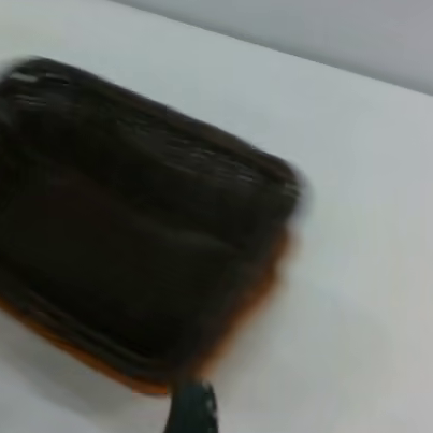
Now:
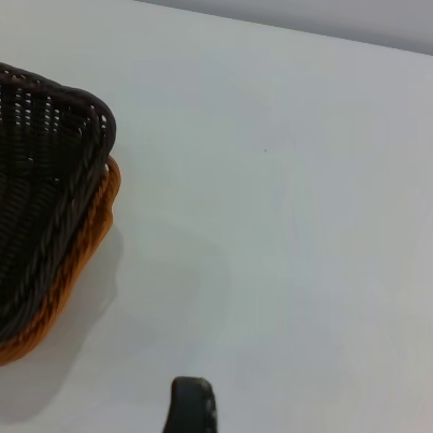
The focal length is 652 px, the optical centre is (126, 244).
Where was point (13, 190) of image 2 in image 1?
[199, 244]
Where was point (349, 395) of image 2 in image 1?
out of view
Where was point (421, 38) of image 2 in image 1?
out of view
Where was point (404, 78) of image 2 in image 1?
out of view
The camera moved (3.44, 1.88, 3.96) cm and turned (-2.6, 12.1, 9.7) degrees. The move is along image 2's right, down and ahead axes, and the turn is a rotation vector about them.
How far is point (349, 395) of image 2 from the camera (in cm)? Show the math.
Same point in image 1: out of view, so can't triangulate
Depth by eye ≈ 49.3 cm
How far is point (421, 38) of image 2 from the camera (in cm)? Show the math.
Same point in image 1: out of view, so can't triangulate
Depth by eye ≈ 72.9 cm
